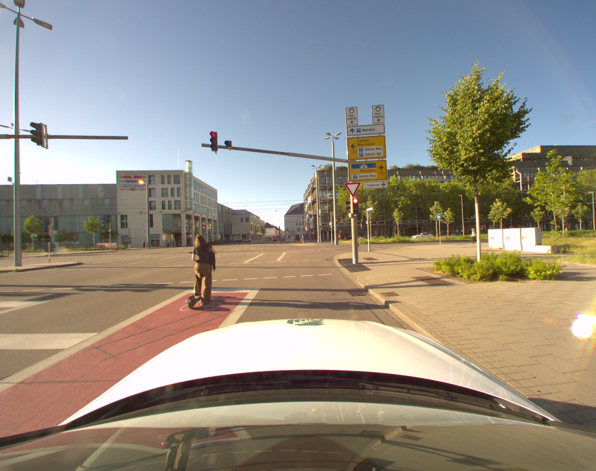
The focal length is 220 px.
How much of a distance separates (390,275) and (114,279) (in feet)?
33.1

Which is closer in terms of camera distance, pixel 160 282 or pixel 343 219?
pixel 160 282

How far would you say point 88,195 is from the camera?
59.9 m

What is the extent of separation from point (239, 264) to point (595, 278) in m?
12.6

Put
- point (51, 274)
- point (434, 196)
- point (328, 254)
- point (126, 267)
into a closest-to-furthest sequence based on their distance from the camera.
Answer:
point (51, 274), point (126, 267), point (328, 254), point (434, 196)

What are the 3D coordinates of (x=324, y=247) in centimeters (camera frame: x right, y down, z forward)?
(249, 147, 2505)

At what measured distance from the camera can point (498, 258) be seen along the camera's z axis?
21.4 ft

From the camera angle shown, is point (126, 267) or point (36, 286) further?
point (126, 267)

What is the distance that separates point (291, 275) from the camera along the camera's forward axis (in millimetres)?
8404

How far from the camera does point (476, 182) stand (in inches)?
287

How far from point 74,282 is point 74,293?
81.8 inches

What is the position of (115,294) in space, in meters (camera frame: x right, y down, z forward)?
(-5.01, 1.61, 5.97)

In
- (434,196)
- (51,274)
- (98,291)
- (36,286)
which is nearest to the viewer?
(98,291)

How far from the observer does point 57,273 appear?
32.2 feet

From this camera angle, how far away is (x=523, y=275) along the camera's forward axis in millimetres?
6421

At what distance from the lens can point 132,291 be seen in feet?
20.8

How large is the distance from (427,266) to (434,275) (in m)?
1.95

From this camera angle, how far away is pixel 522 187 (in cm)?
6810

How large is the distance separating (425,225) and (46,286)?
251ft

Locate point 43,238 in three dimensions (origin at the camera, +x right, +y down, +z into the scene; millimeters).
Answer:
(-64197, 1116, 55409)

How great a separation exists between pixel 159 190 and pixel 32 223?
25.4m

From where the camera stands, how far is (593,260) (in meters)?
7.67

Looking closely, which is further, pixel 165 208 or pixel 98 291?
pixel 165 208
